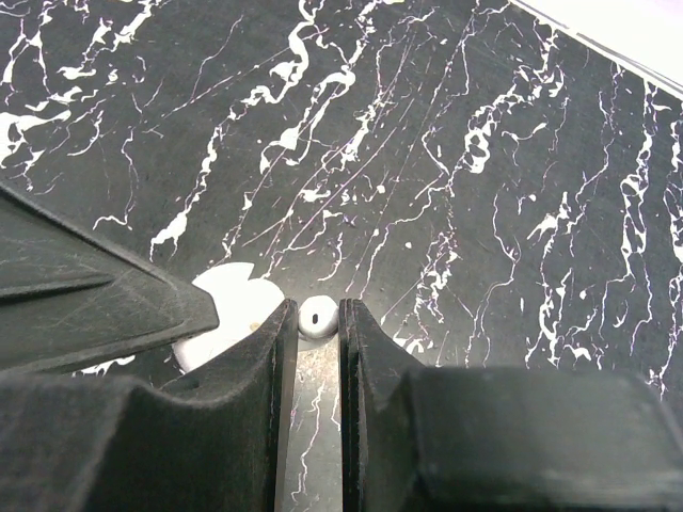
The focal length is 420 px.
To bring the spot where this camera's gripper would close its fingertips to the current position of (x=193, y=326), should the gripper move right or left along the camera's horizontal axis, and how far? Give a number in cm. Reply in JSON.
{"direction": "left", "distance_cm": 4.1}

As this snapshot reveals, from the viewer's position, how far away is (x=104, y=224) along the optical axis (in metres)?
0.275

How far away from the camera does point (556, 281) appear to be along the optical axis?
13.45 inches

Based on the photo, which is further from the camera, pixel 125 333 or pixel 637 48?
pixel 637 48

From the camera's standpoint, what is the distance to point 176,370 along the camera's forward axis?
26.3 centimetres

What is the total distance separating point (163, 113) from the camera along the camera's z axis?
304 millimetres

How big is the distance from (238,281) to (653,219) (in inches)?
15.64

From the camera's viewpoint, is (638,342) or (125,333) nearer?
(125,333)

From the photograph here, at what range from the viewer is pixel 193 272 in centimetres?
28.0

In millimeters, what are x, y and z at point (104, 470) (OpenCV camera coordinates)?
(-17, 15, 29)

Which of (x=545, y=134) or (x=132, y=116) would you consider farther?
(x=545, y=134)

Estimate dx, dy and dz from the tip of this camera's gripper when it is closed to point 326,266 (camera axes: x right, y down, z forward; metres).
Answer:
(-0.004, -0.012, 0.152)

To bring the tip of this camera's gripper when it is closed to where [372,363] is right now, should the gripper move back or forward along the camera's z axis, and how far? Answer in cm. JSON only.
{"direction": "back", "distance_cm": 6.4}

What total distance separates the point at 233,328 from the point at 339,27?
0.308 m

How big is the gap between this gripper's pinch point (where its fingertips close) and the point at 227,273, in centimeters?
3.8

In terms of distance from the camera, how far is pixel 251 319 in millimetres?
159

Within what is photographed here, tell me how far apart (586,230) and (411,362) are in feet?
1.115

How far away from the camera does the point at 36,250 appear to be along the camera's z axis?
0.121m

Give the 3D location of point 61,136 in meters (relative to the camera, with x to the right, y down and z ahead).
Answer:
(-0.192, -0.085, 0.283)

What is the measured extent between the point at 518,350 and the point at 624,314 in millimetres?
110

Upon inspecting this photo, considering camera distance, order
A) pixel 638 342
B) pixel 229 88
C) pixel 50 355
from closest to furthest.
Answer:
pixel 50 355 → pixel 229 88 → pixel 638 342

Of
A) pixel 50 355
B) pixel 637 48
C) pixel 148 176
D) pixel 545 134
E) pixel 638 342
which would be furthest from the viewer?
pixel 637 48

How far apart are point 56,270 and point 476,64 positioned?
379mm

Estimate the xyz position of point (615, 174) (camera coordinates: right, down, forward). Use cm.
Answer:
(25.3, -7.9, 38.6)

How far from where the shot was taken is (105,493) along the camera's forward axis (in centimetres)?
2.8

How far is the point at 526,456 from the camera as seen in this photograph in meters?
0.030

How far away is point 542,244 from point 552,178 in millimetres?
65
